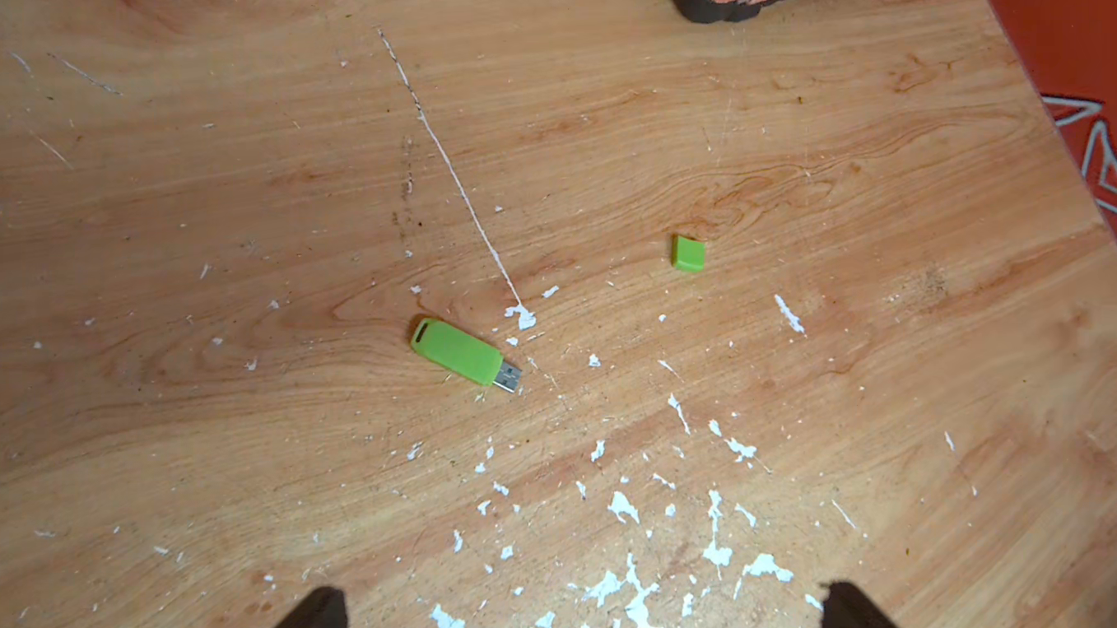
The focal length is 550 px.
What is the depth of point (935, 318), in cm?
39.8
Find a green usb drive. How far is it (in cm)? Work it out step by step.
Location: (446, 345)
Opposite edges: (415, 330), (518, 381)
Apparent size = √((518 − 415)² + (381 − 330)²) = 115 px
Physical size ≈ 5.6 cm
Distance = focal length × physical size ÷ apparent size = 550 × 5.6 ÷ 115 = 26.8 cm
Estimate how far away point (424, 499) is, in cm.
25.6
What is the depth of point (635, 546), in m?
0.283
